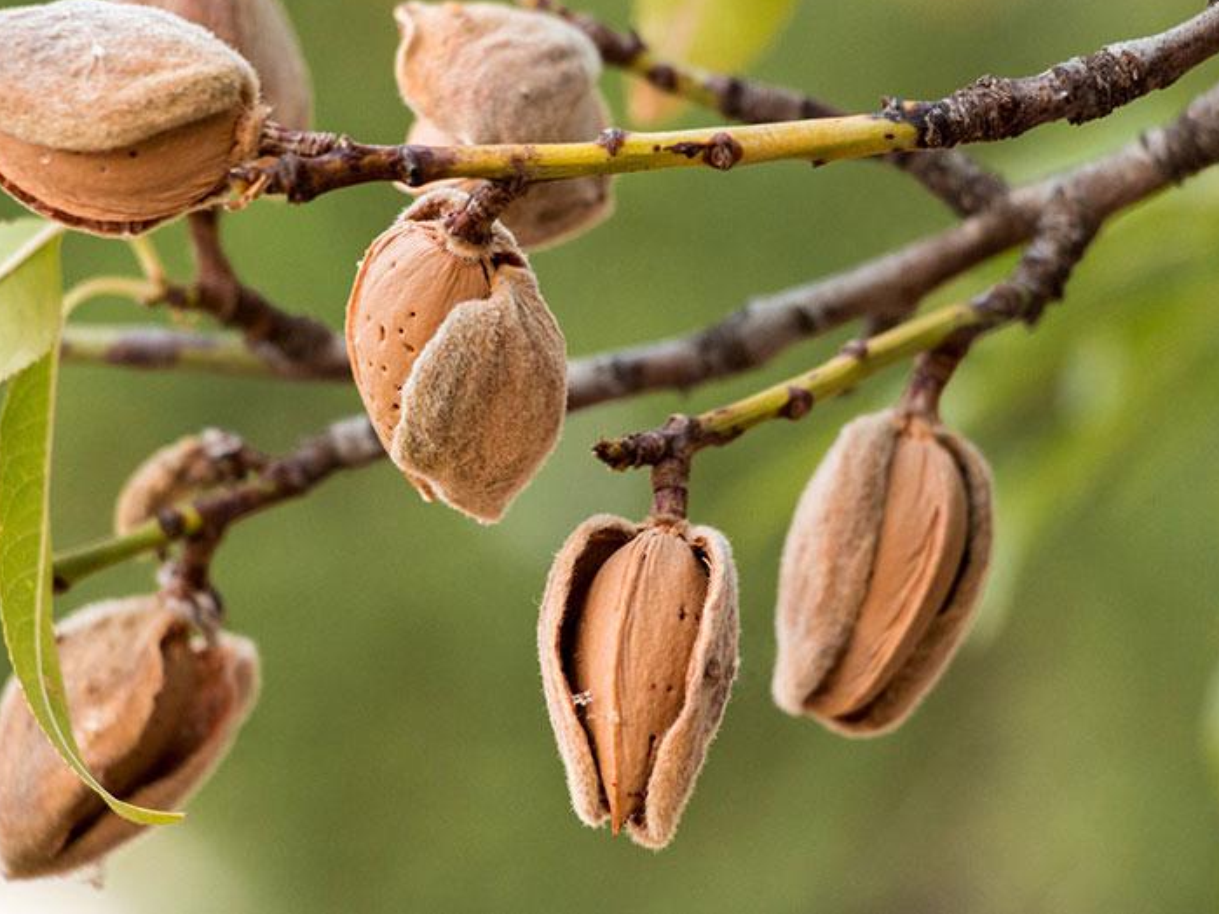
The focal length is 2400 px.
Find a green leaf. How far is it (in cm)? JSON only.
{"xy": [35, 567], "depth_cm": 32.2}
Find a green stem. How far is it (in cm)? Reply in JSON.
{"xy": [576, 156], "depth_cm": 26.2}
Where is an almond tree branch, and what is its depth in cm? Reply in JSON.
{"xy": [792, 142], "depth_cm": 25.9}
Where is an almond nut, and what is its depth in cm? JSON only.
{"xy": [96, 109], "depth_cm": 27.0}
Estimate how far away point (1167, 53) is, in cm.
26.9
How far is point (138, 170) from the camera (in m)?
0.27
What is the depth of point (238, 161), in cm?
27.6
